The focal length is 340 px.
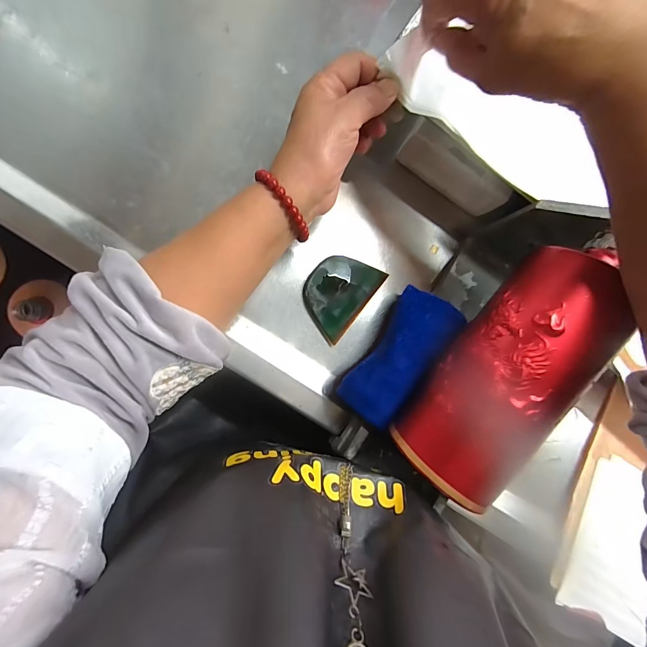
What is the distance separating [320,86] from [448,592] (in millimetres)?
315

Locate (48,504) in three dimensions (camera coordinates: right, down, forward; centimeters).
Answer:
(-13.0, 8.5, 16.1)

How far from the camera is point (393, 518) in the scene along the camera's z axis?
0.717 feet

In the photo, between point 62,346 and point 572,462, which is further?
point 572,462

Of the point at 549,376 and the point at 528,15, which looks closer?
the point at 528,15

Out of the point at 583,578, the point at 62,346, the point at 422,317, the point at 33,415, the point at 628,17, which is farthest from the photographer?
the point at 583,578

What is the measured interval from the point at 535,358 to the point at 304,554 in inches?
6.81

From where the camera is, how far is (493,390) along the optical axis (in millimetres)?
218

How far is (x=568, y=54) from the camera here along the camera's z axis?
0.526 ft

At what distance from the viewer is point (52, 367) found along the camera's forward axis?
0.660 feet

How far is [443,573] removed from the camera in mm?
180

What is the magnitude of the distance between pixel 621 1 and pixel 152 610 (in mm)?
327

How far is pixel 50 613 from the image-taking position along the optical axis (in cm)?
14.3

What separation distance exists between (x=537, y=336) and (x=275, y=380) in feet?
0.675

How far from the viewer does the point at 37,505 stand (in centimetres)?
15.8

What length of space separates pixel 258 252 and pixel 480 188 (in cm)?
21.4

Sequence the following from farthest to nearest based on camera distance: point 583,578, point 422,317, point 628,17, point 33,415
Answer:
point 583,578, point 422,317, point 33,415, point 628,17

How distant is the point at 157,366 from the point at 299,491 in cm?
12.0

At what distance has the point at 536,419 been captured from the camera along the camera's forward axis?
0.211 meters

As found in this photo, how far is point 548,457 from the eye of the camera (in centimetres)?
36.7

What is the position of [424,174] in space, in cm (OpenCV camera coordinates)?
(9.9, -14.8, 33.2)

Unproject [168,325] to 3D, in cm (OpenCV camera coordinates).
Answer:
(-9.7, 0.1, 21.0)

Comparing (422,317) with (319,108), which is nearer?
(319,108)
